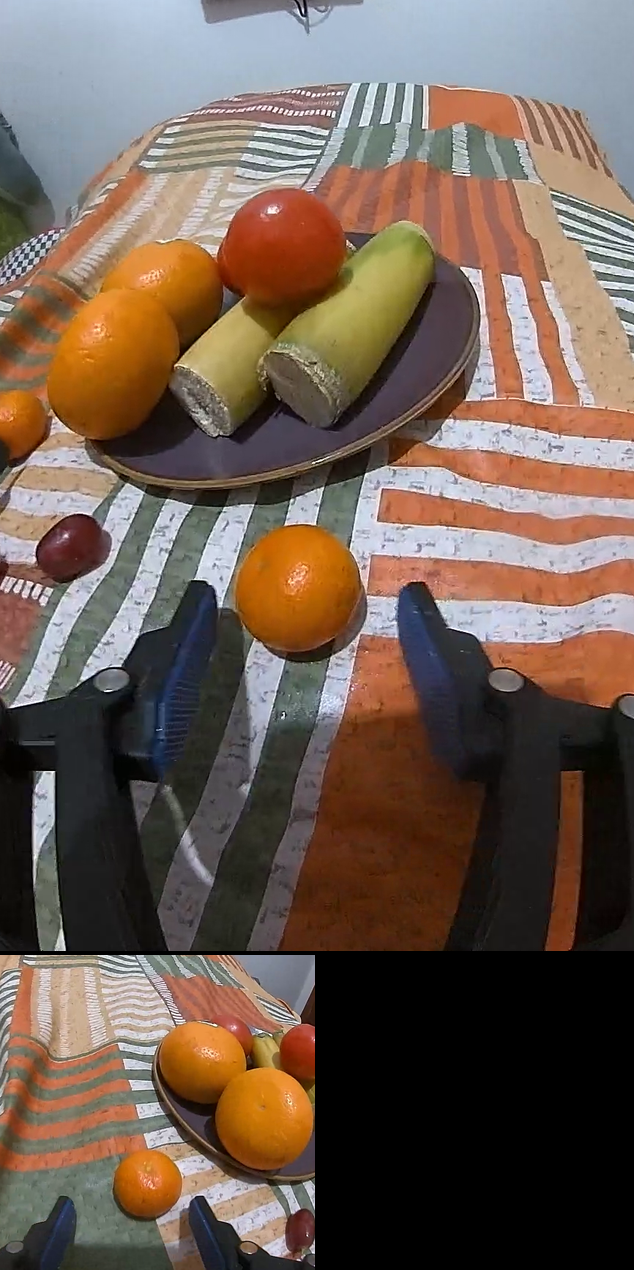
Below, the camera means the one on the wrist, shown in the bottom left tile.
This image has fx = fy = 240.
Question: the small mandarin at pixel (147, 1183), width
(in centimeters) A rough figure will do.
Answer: 4cm, roughly.

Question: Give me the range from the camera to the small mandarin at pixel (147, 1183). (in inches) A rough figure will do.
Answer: Around 5in.

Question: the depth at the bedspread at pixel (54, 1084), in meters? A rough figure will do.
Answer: About 0.19m from the camera.

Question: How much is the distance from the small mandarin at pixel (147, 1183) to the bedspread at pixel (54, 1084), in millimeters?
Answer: 123mm

